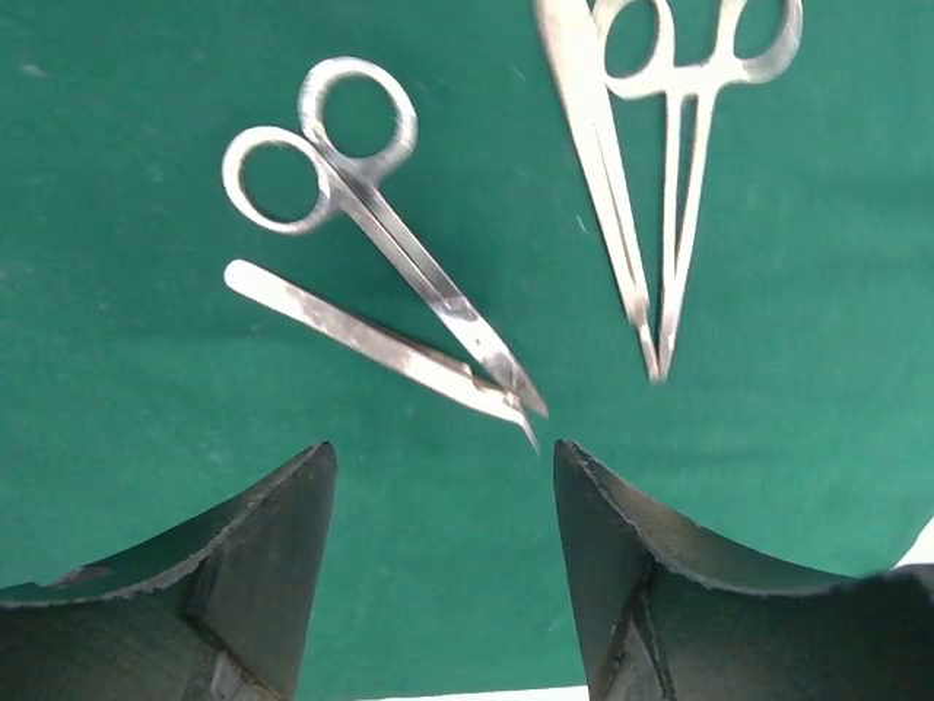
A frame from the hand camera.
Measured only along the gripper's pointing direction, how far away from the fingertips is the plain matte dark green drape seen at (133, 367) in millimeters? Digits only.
33
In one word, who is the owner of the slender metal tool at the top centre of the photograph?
Unknown
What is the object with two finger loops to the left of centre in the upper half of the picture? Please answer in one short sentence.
It is a pair of metal scissors.
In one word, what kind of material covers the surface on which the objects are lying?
Cloth
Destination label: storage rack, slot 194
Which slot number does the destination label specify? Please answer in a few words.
Slot 194
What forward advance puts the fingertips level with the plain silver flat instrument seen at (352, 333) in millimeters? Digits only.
45
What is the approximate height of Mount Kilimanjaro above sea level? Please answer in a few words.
About 5,895 metres
